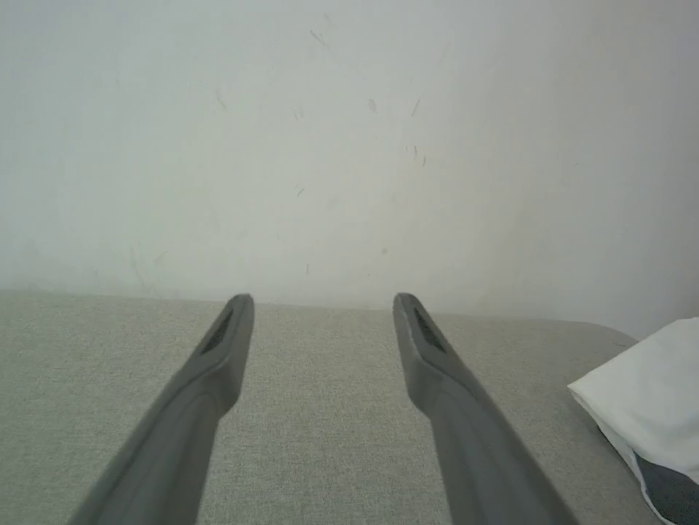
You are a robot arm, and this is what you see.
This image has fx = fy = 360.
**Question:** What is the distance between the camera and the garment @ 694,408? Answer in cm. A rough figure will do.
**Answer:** 29

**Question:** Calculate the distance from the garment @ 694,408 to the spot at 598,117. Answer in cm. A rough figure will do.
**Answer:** 47

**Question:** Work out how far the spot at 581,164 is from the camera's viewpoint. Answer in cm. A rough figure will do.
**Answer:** 60

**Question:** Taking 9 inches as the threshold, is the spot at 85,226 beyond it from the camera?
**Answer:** Yes.

